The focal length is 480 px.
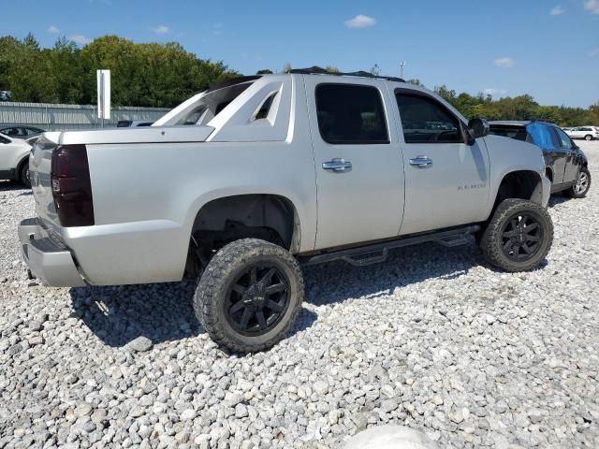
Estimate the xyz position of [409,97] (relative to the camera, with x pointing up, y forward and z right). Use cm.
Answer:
(117, 438, 101)

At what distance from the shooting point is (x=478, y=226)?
4.94 m

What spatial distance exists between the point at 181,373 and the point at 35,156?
1883 mm

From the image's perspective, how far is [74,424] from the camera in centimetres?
267

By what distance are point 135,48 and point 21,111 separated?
21.5 meters

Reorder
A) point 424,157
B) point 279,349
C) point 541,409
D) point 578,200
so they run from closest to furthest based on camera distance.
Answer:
point 541,409, point 279,349, point 424,157, point 578,200

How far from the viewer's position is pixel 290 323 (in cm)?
358

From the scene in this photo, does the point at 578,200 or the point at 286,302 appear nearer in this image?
the point at 286,302

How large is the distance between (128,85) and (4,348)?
23.5 meters

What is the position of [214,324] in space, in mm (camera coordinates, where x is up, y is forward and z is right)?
(-676, 3225, -574)

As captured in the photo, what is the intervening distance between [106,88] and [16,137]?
5335mm

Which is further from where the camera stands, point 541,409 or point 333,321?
point 333,321

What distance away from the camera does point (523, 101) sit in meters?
57.8

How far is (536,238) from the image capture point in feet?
16.9

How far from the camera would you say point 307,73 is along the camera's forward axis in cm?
378

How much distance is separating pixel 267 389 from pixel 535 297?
2864mm

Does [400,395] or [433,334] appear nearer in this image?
[400,395]

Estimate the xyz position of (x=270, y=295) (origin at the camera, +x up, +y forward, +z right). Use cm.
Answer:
(-53, 358, -21)

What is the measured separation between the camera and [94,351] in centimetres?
345

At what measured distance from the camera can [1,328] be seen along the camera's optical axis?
369cm

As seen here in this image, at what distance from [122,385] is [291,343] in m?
1.22

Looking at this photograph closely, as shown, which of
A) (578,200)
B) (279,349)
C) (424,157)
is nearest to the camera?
(279,349)

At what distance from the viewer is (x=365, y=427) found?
105 inches
